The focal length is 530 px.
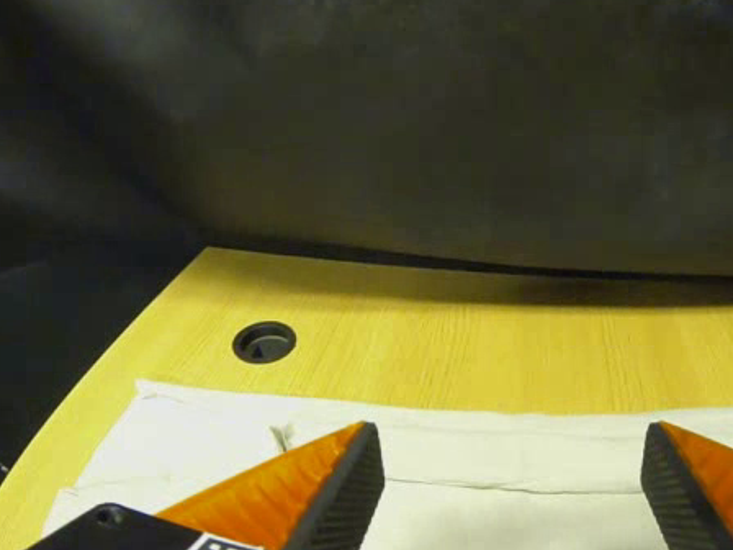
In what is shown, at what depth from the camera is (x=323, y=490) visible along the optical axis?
0.12 metres

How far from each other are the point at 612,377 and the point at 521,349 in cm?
7.6

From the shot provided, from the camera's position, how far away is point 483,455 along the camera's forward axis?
0.29m

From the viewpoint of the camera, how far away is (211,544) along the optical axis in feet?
0.28

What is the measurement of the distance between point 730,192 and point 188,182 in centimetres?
42.0

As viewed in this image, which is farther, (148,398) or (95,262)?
(95,262)

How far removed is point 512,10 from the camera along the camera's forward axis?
0.24 m

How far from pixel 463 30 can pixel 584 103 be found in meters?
0.09

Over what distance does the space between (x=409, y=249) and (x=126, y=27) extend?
0.29m

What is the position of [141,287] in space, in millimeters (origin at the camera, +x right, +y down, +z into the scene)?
(-253, 22, 548)

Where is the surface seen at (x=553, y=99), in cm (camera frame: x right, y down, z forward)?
(10.7, -11.8, 27.8)

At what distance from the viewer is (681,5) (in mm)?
209

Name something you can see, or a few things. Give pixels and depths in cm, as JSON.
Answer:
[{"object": "table", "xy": [524, 357], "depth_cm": 38.3}, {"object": "trousers", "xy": [524, 527], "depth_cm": 25.1}, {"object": "black cloth wall", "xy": [490, 102], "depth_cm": 29.0}]

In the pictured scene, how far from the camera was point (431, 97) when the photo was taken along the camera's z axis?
29.7 cm

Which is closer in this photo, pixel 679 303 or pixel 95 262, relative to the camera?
pixel 679 303

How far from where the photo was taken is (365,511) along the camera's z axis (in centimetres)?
13.3

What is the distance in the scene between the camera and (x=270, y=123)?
0.34m

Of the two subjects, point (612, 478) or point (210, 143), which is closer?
point (612, 478)
